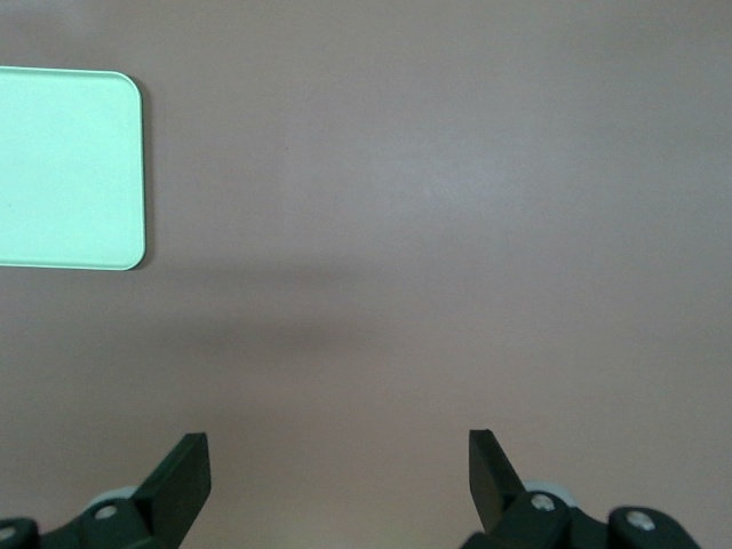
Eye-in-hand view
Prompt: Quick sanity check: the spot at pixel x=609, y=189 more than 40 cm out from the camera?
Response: yes

